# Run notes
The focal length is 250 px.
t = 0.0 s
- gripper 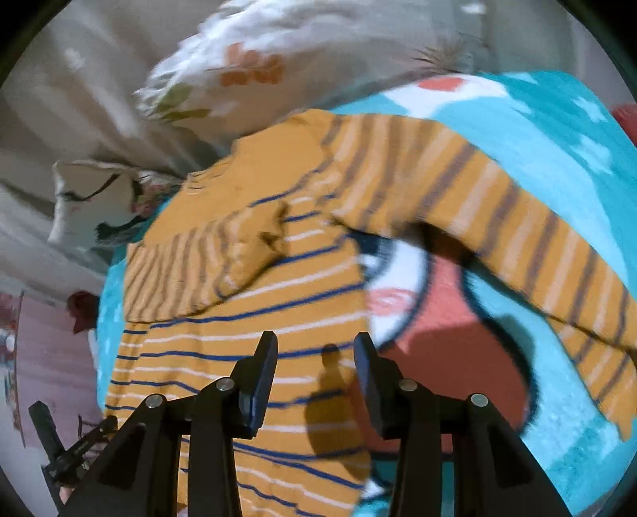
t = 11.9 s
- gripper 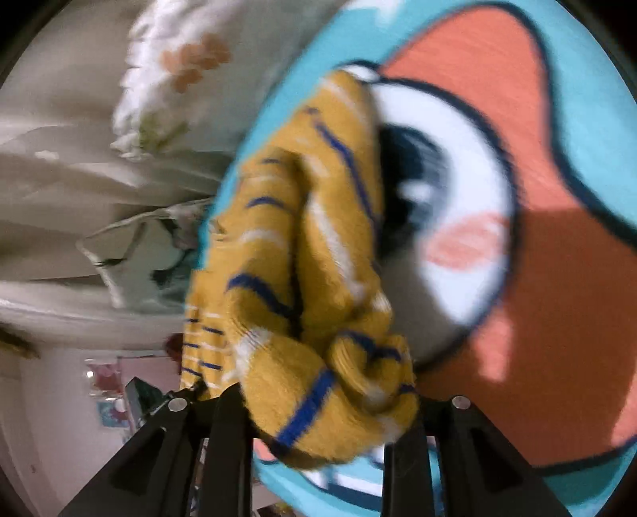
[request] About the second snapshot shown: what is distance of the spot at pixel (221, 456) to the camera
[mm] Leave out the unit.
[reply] 49
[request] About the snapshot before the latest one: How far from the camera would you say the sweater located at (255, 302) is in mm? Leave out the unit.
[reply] 219
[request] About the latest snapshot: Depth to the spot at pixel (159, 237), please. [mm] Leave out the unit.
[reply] 420
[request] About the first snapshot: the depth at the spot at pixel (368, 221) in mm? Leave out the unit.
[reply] 185
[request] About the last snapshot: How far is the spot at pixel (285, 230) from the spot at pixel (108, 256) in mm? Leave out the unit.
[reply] 455
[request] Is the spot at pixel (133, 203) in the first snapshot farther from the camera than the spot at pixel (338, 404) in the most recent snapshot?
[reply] yes
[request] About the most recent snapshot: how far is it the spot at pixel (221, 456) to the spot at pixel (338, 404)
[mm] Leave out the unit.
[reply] 36
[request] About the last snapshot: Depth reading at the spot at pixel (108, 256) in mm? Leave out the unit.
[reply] 343
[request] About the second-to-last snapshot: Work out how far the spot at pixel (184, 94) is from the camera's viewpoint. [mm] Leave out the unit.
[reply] 225
